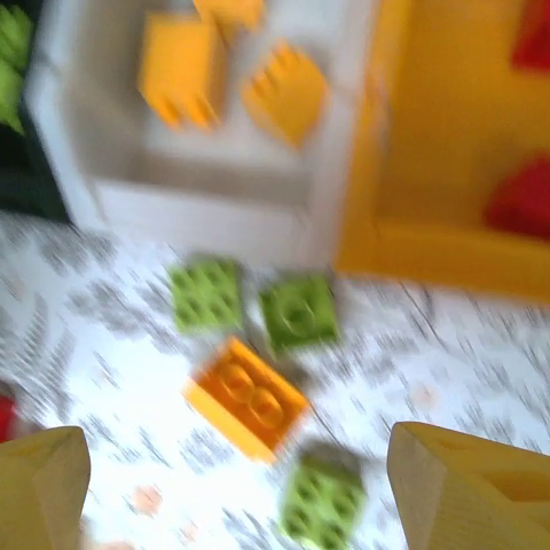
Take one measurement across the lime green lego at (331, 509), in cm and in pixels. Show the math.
Real span ≈ 3.2 cm
Edges: (285, 495), (358, 518)
Apparent span = sqrt((358 - 285)^2 + (518 - 495)^2) = 77 px
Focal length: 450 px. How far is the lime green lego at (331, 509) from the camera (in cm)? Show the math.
Depth = focal length * real span / apparent span = 450 * 3.2 / 77 = 18.7 cm
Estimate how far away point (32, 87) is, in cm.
17.0
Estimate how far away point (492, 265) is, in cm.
16.7
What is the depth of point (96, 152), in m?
0.201
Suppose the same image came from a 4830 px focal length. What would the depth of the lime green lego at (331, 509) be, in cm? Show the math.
Depth = focal length * real span / apparent span = 4830 * 3.2 / 77 = 200.7 cm
